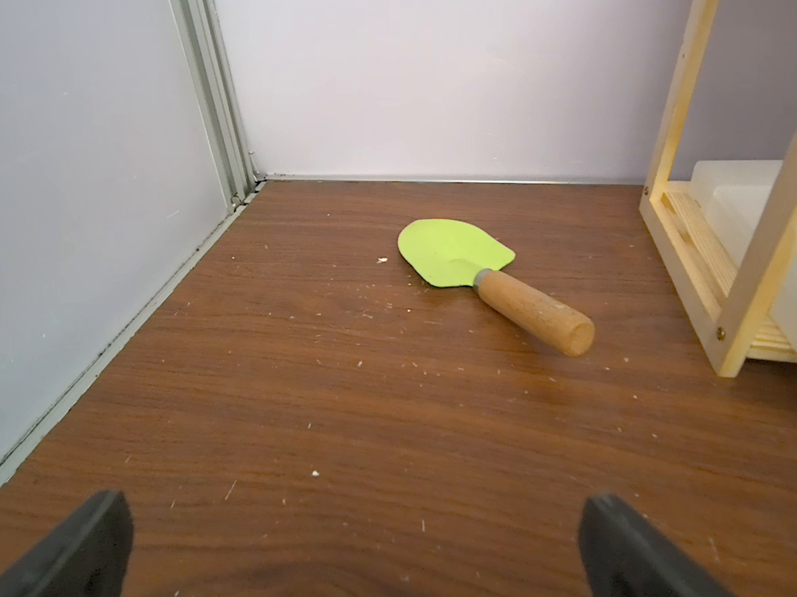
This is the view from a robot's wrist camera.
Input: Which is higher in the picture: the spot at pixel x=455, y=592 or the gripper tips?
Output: the gripper tips
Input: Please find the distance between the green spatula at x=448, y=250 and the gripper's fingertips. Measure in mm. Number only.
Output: 272
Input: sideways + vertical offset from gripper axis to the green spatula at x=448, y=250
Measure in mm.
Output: right: 71, then down: 78
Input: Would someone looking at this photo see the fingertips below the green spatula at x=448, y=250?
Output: yes
